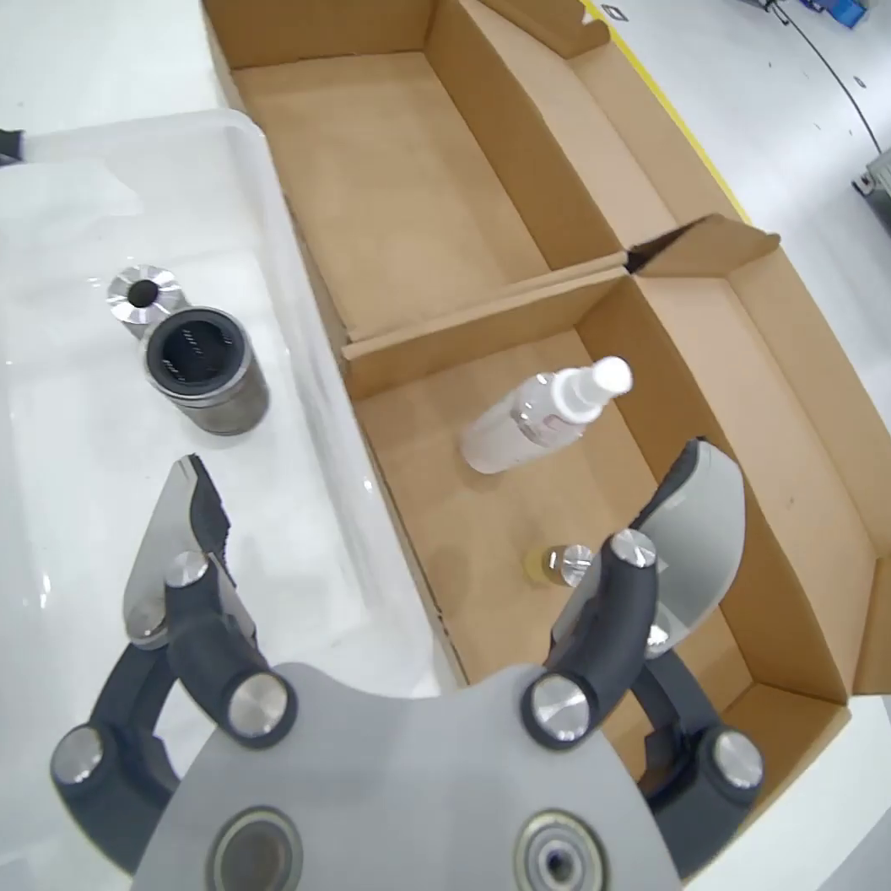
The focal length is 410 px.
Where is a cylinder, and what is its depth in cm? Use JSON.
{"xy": [199, 360], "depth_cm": 22.5}
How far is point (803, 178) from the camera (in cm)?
163.0
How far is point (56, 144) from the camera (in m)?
0.188
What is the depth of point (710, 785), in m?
0.060
